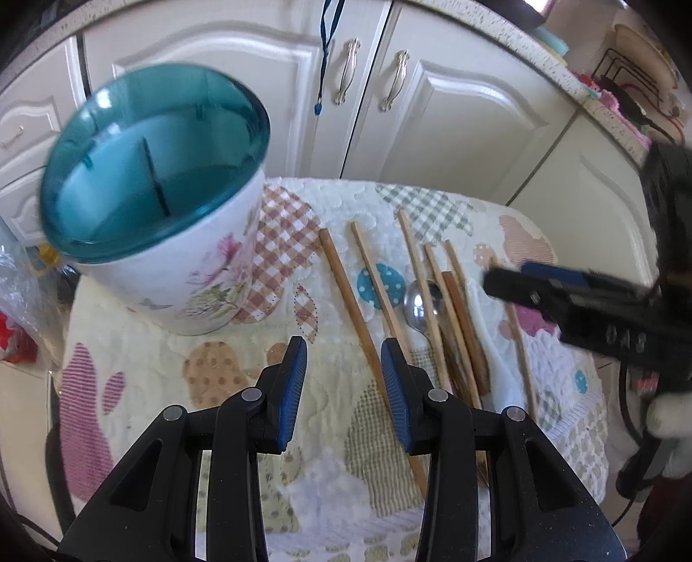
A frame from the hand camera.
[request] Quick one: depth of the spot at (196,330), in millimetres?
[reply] The distance between the lens and the spot at (196,330) is 154 millimetres.
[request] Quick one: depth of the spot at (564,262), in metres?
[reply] The spot at (564,262) appears at a camera distance of 0.428 metres.
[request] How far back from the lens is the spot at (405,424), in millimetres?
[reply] The spot at (405,424) is at a depth of 72 millimetres.
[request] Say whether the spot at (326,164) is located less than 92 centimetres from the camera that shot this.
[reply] yes
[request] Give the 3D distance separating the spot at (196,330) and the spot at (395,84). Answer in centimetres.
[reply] In the real scene, the spot at (196,330) and the spot at (395,84) are separated by 39.3 centimetres, point to point.
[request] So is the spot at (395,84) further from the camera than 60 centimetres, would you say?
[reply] no
